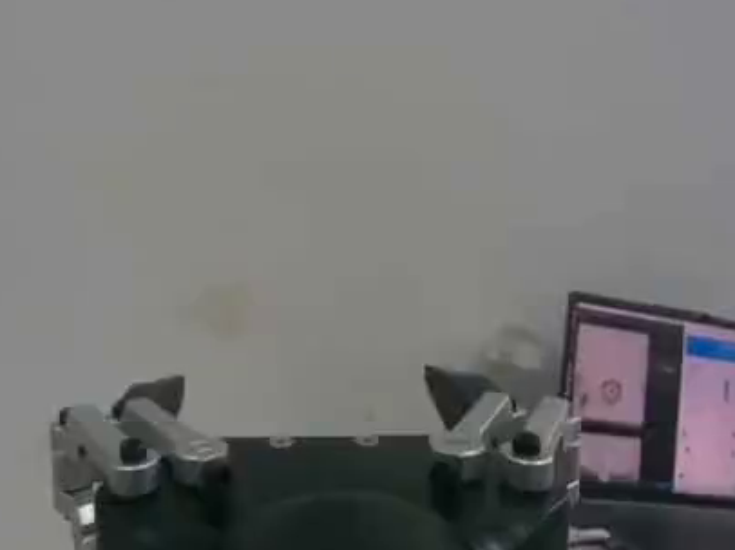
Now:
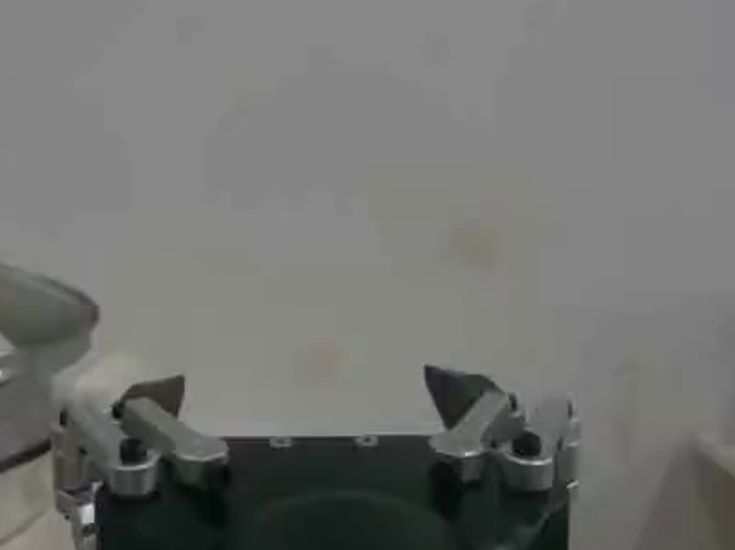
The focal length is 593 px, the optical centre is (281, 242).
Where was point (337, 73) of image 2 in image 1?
[76, 141]
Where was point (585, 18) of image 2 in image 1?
[314, 97]
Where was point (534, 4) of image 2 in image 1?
[268, 82]
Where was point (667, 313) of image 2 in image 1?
[397, 366]
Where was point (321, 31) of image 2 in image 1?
[58, 99]
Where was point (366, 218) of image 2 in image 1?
[110, 287]
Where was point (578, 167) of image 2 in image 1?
[313, 233]
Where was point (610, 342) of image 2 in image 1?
[350, 396]
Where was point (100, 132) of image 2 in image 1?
out of view
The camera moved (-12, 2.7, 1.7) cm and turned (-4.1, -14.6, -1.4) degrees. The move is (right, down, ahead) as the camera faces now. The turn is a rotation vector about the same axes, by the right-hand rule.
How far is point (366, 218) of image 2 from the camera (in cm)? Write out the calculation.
Same point in image 1: (110, 287)
Lens distortion: small
Without the rotation = (110, 287) rotated by (4.1, 14.6, 1.4) degrees = (265, 241)
Shift in x = 265 - 366 = -101 px
Pixels from centre = 265 - 281 = -16 px
Depth = (focal length * move right - pixels from centre * move ahead) / shift = (593 * (-12) - (-16) * 1.7) / (-101) = (-7116 - (-27.2)) / (-101) = -7088.8 / (-101) = 70.2 cm
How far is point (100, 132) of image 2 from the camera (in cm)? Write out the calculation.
Same point in image 1: out of view, so can't triangulate
Estimated depth ~ 69.6 cm
